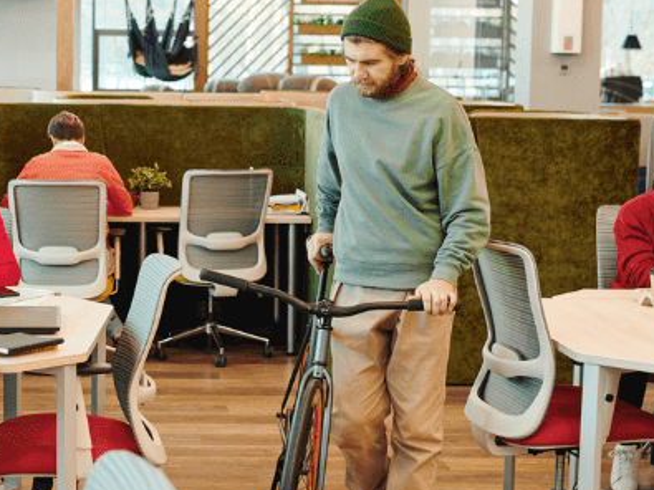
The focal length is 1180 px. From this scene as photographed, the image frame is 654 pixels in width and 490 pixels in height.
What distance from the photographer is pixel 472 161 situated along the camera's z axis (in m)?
3.40

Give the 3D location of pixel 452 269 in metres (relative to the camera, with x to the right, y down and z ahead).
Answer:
(0.34, 0.06, 3.30)

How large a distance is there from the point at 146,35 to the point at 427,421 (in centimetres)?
1127

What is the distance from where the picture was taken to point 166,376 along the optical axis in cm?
624

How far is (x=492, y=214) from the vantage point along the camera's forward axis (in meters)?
5.79

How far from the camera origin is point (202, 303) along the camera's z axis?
7396 millimetres

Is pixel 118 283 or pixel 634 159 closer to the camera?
pixel 634 159

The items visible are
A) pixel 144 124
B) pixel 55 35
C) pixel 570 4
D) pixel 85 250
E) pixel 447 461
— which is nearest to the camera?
pixel 447 461

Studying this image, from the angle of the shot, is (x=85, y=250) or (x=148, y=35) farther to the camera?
(x=148, y=35)

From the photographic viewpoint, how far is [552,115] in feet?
19.4

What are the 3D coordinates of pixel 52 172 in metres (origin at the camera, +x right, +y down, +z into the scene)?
(-1.45, -0.38, 6.10)

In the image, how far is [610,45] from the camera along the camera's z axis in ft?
49.7

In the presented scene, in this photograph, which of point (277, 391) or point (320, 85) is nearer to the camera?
point (277, 391)

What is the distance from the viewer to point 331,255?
3645 mm

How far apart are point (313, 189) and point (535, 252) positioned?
156 centimetres

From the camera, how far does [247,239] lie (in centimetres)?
645

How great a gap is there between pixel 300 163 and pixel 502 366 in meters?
3.73

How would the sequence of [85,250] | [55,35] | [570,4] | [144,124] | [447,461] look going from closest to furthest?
[447,461]
[85,250]
[144,124]
[570,4]
[55,35]

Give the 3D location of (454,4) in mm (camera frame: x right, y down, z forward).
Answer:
(1435, -2744, 13636)

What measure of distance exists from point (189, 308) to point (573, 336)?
13.3ft

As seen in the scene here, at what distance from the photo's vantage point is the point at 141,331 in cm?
333

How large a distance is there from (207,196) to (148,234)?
0.89m

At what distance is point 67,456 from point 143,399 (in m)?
0.30
